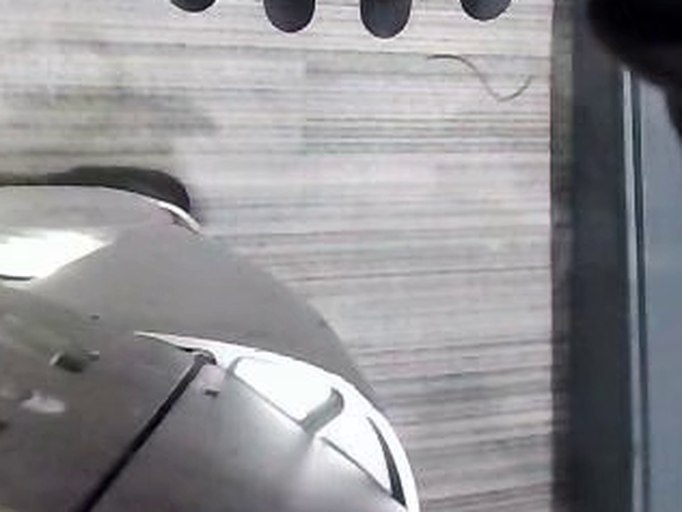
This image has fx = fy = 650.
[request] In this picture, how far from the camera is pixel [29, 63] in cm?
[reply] 52.2 cm
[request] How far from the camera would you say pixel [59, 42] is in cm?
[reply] 52.4 cm
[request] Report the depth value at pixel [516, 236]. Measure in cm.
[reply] 64.2 cm
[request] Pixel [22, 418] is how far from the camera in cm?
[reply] 11.1 cm
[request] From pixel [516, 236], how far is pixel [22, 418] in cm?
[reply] 57.8 cm
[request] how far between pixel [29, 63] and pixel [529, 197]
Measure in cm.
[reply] 46.2 cm
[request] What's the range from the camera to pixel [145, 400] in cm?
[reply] 12.5 cm
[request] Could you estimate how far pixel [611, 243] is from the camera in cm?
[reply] 57.6 cm
